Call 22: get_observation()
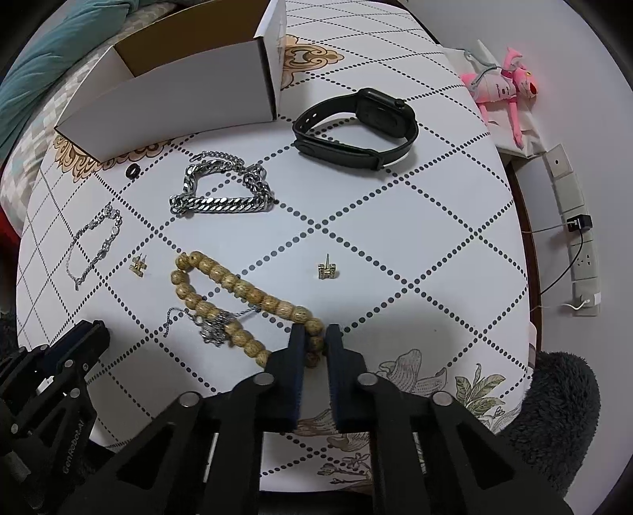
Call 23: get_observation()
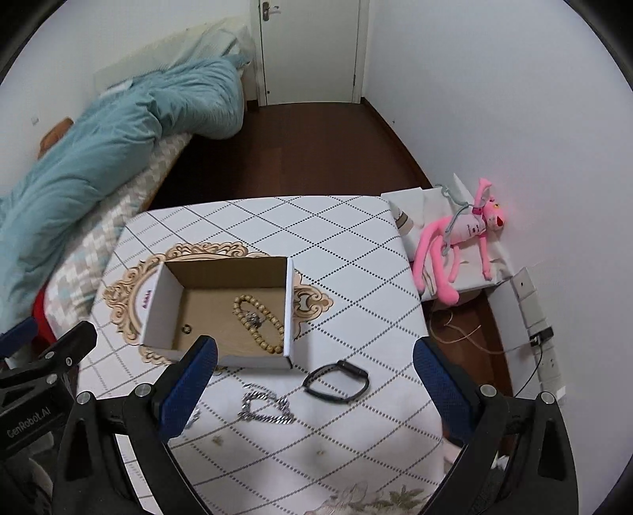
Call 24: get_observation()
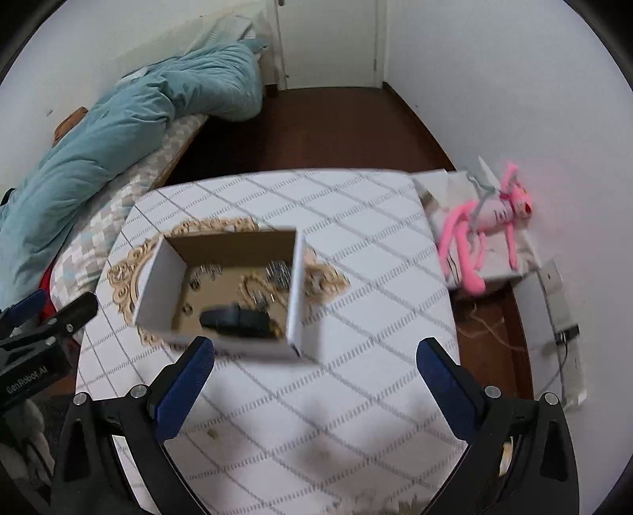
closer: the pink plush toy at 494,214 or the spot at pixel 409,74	The pink plush toy at 494,214.
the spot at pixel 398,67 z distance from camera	126 cm.
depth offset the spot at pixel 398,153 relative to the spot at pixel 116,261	81 cm.
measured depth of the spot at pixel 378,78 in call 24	159 cm.
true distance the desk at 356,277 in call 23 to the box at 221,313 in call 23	20 cm.
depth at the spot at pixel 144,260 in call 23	36 cm.
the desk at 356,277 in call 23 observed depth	35 cm.
